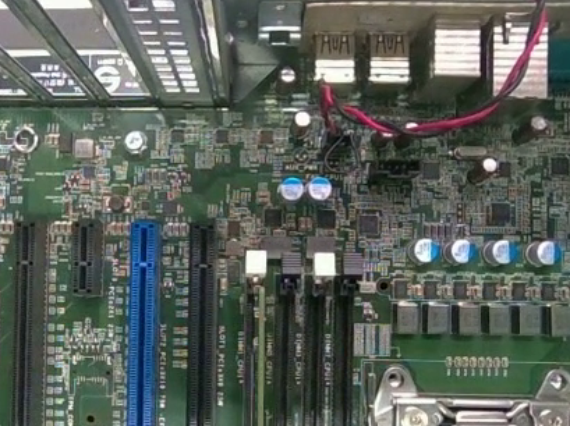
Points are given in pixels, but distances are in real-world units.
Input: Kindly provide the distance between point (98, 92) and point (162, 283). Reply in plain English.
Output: Point (98, 92) and point (162, 283) are 6.9 centimeters apart.
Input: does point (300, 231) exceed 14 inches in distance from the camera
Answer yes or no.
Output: No
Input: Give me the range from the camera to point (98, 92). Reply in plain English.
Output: From where the picture was taken, point (98, 92) is about 18.6 centimeters away.
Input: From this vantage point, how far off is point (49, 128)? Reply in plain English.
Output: Point (49, 128) lies at roughly 19.5 centimeters from the camera.
